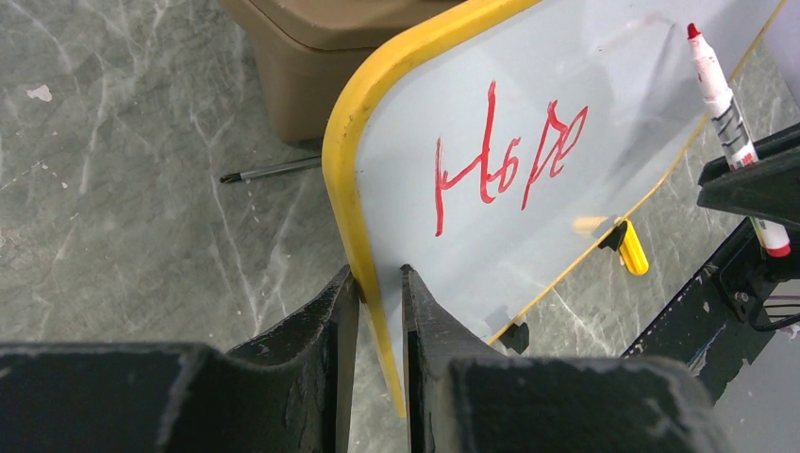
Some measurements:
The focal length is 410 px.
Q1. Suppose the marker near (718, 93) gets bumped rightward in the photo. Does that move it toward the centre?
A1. No

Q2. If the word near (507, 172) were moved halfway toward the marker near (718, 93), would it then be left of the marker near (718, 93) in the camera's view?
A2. Yes

